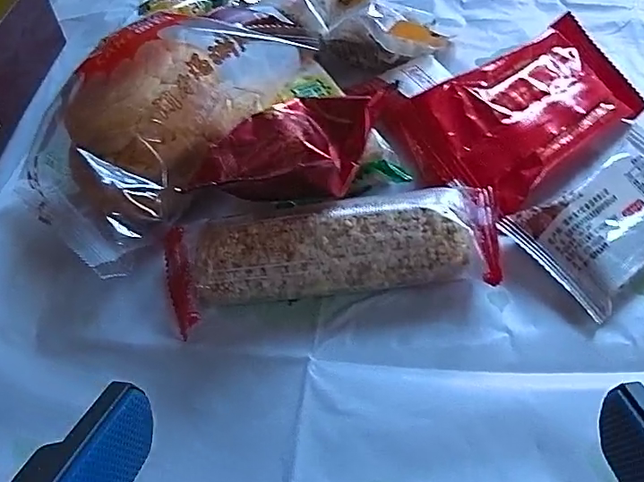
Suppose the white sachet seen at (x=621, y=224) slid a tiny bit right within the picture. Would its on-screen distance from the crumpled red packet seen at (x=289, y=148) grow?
Yes.
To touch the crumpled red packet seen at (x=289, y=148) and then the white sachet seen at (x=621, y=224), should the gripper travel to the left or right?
Right.
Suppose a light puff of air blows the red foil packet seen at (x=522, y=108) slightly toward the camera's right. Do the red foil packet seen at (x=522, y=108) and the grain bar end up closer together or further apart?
Further apart.
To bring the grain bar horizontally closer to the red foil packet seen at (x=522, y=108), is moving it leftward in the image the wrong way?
Yes.
